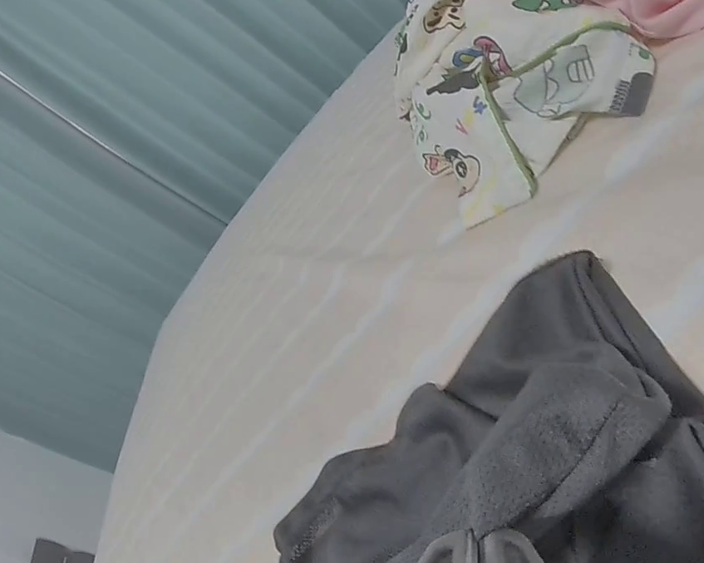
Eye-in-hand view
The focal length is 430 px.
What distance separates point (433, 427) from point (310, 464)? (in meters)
About 0.13 m.
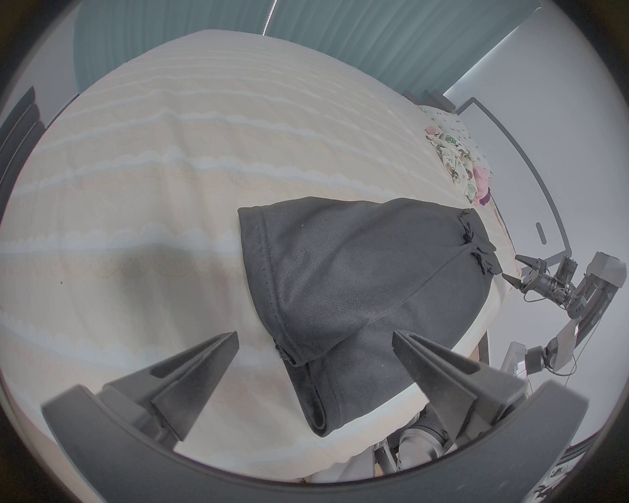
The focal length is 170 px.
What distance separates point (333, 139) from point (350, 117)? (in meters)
About 0.12 m.
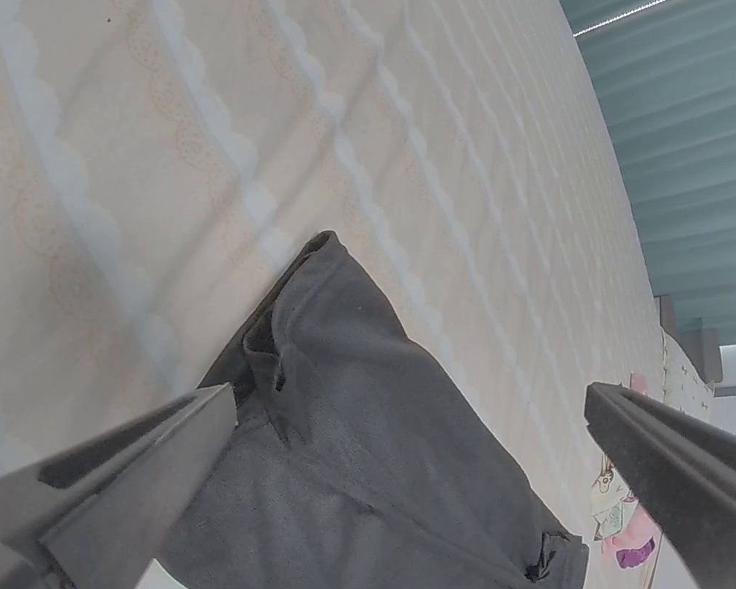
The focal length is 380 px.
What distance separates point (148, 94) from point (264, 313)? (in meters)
About 0.12 m.
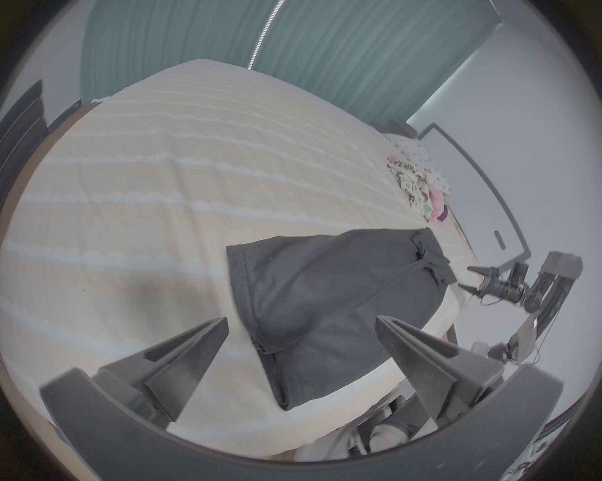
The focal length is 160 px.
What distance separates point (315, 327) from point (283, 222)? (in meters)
About 0.13 m.
